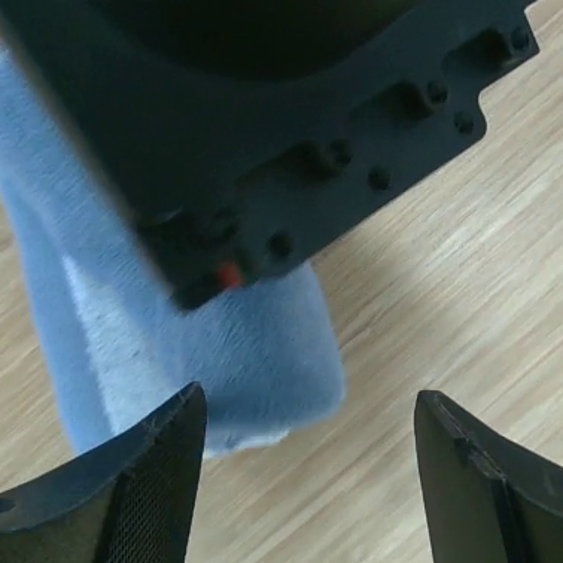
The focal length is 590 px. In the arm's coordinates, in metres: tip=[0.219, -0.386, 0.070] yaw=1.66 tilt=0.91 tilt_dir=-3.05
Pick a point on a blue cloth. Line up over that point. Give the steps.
Blue cloth: pixel (259, 344)
Where the gripper would land: (316, 399)
Gap right in the picture ≈ -0.015 m
Gap up in the picture ≈ 0.015 m
Picture right, in the arm's axes = (cos(yaw), sin(yaw)) = (cos(1.66), sin(1.66)) = (-0.089, 0.996)
Picture up, in the arm's axes = (-sin(yaw), cos(yaw)) = (-0.996, -0.089)
Move = gap right · picture right + gap up · picture up = -0.015 · (-0.089, 0.996) + 0.015 · (-0.996, -0.089) = (-0.014, -0.016) m
Target = tip + move = (0.219, -0.386) + (-0.014, -0.016) = (0.205, -0.402) m
Length of the move = √((-0.014)² + (-0.016)²) = 0.021 m
Lined up before moving (within 0.02 m)? 0.021 ≥ 0.02, so no
